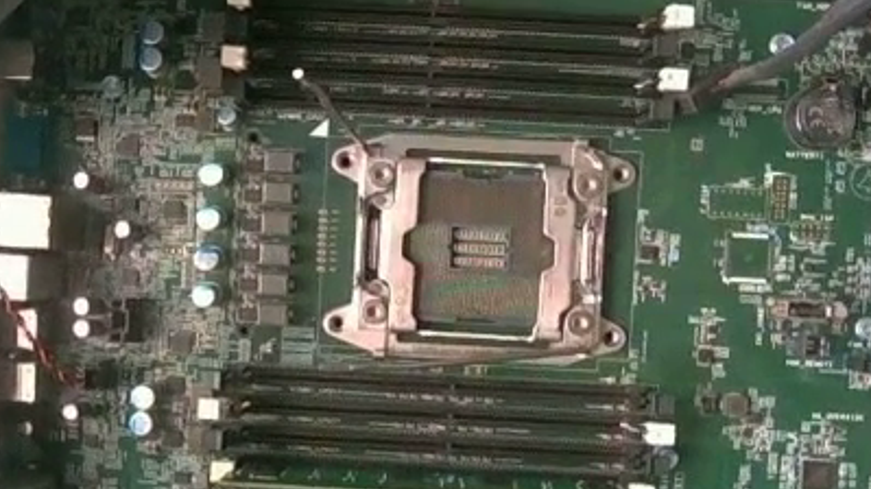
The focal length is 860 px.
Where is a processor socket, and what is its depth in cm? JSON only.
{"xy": [481, 230], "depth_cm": 29.4}
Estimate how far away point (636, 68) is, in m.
0.291
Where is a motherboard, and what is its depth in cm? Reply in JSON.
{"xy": [433, 278], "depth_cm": 29.4}
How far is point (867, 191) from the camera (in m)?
0.293
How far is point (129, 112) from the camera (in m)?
0.298
